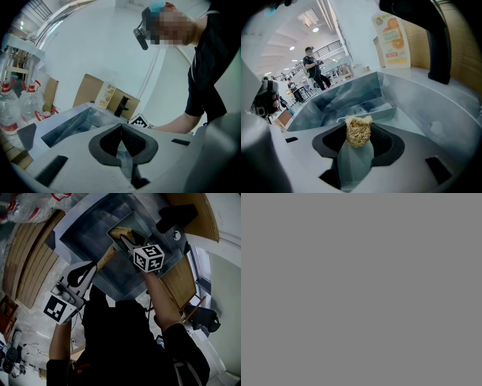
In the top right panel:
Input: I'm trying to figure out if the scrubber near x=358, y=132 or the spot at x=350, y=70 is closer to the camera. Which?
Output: the scrubber near x=358, y=132
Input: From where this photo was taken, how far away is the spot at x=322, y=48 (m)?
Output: 4.047m
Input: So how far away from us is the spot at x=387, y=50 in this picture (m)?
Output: 0.160m
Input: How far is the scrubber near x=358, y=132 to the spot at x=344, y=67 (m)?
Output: 1.299m
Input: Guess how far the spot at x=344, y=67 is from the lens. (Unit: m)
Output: 1.134m
